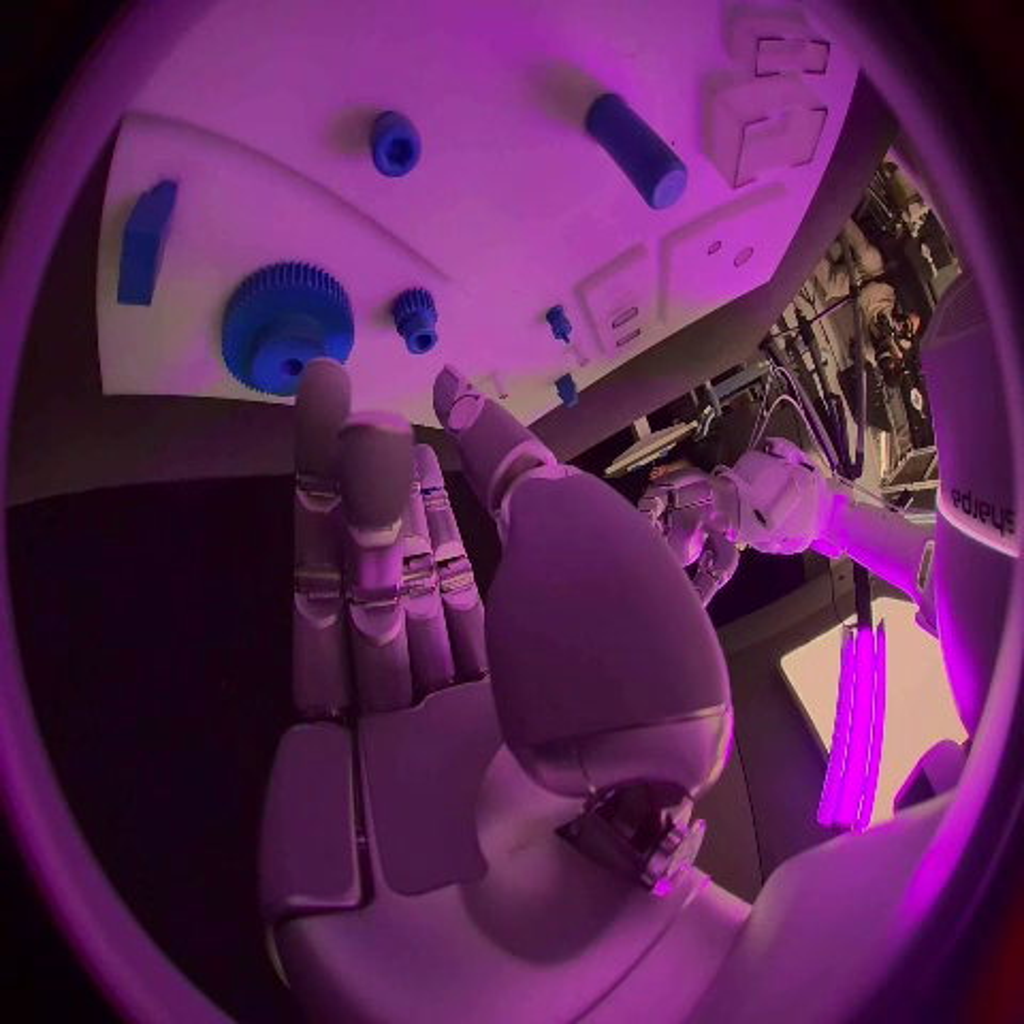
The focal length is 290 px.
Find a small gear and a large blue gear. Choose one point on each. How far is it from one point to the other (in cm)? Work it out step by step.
Small gear: pixel (417, 318), depth ≈ 11.6 cm
Large blue gear: pixel (289, 325), depth ≈ 8.2 cm
Gap across the image ≈ 4.5 cm
Depth gap = 11.6 - 8.2 = 3.4 cm
Straight-line distance = sqrt(gap across the image^2 + depth gap^2) = sqrt(4.5^2 + 3.4^2) = 5.6 cm
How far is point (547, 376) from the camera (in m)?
0.254
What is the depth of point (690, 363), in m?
0.388
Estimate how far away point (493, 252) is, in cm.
11.1
